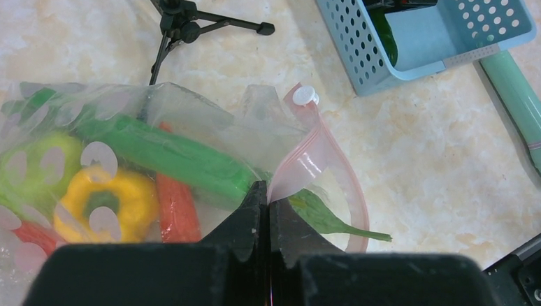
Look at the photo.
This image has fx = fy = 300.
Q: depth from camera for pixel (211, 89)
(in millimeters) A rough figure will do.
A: 346 millimetres
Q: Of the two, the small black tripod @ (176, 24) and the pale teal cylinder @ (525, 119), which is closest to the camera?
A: the small black tripod
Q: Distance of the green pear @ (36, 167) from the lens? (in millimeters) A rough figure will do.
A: 219 millimetres
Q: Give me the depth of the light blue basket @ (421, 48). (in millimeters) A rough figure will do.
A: 416 millimetres
